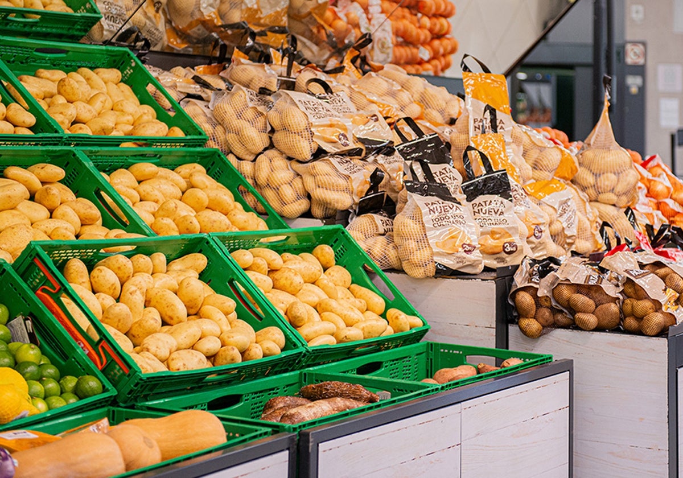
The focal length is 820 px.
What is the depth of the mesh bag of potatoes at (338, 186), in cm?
334.4
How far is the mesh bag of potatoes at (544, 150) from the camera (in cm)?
379.3
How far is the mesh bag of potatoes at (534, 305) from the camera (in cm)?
291.4
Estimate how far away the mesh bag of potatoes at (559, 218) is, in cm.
354.7
